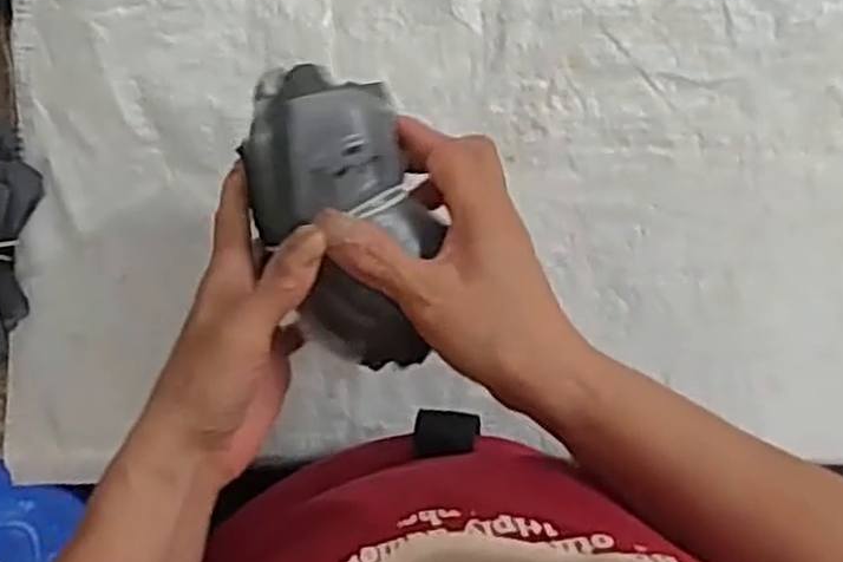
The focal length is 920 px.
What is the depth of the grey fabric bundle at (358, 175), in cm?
39.7
